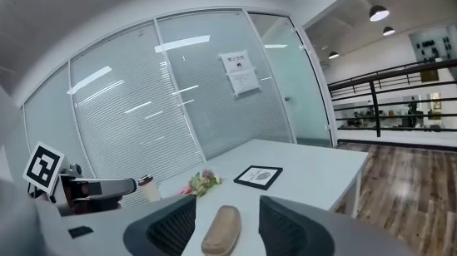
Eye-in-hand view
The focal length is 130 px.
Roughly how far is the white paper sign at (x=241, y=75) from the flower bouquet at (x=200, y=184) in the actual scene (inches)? 44.7 inches
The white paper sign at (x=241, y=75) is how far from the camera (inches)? 49.0 inches
